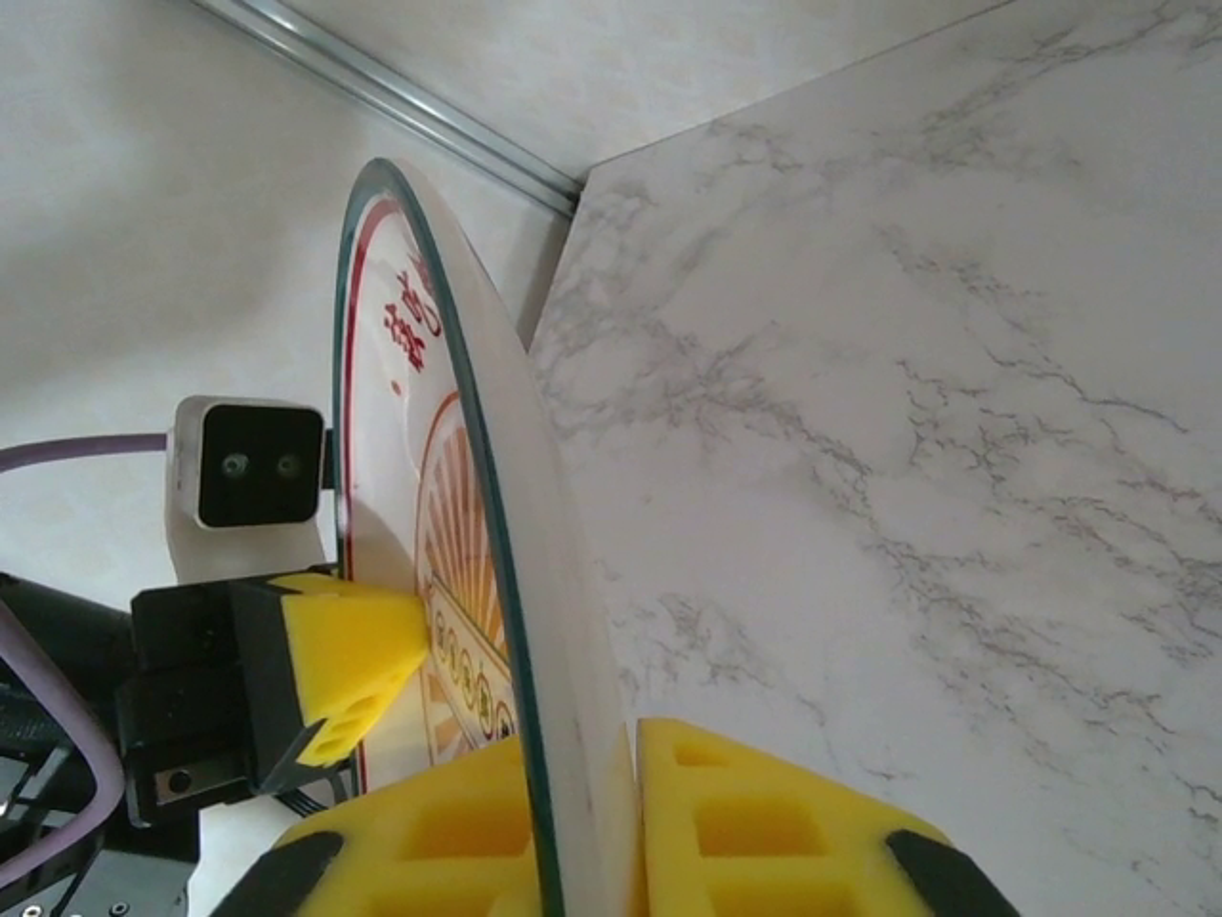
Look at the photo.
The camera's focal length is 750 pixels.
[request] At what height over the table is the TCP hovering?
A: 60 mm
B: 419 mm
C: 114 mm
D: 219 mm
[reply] D
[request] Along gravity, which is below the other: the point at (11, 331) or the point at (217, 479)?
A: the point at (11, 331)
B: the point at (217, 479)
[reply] B
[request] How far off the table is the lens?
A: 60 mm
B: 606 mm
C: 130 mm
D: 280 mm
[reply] D
